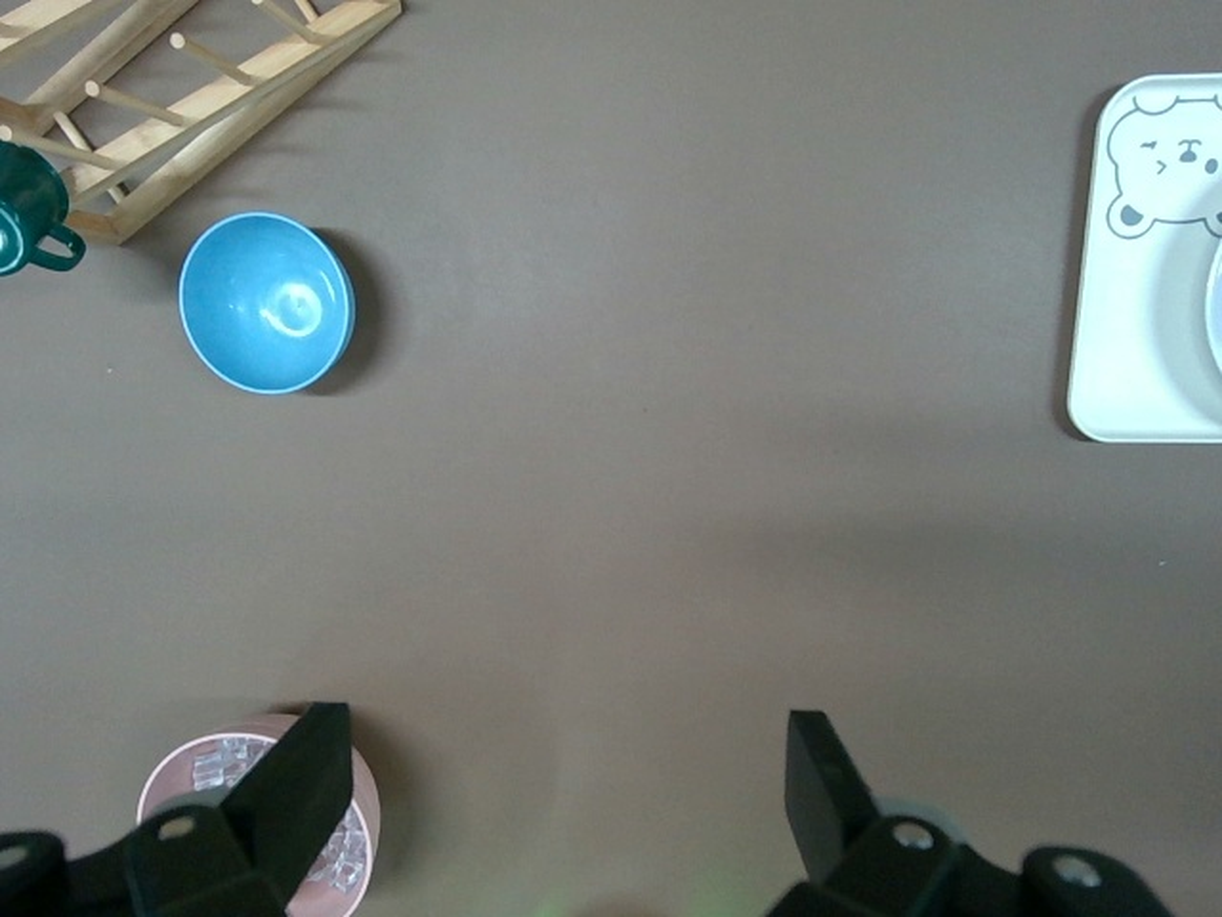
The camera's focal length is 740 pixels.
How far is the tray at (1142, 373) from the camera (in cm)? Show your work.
Actual size ≈ 26.8 cm
Edge pixels: (1144, 77), (1144, 440)
Size in the image = 440 - 77 = 363 px
Distance from the camera = focal length × actual size / size in the image = 740 × 26.8 / 363 = 54.6 cm
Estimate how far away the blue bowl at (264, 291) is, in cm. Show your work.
Actual size ≈ 13.3 cm
Edge pixels: (205, 362), (324, 243)
Size in the image = √((324 - 205)² + (362 - 243)²) = 168 px
Distance from the camera = focal length × actual size / size in the image = 740 × 13.3 / 168 = 58.6 cm
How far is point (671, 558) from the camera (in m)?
0.624
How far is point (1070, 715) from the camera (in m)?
0.624
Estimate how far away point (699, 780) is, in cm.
65.7
